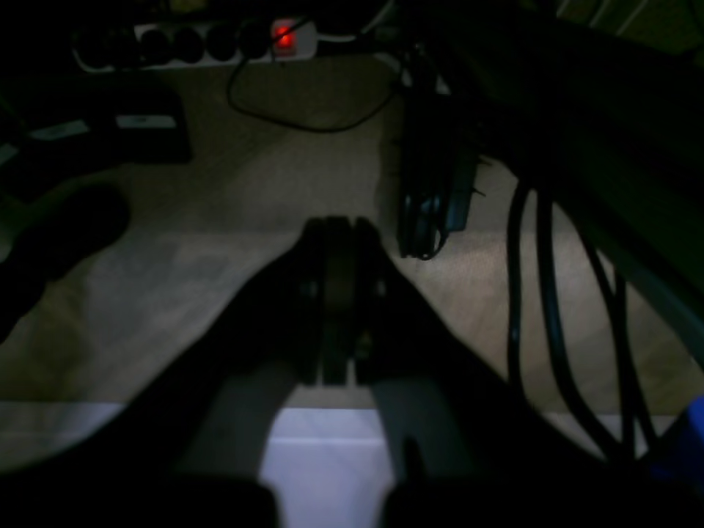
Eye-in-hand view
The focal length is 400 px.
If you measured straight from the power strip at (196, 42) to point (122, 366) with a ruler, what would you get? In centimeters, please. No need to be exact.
around 79 cm
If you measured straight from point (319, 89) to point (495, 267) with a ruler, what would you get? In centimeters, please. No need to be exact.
around 45 cm
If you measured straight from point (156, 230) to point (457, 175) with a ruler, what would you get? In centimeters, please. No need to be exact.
around 52 cm
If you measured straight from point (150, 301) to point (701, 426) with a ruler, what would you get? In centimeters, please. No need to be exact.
around 85 cm
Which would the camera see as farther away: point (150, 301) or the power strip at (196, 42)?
point (150, 301)
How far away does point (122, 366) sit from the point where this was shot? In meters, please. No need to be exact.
around 0.91 m
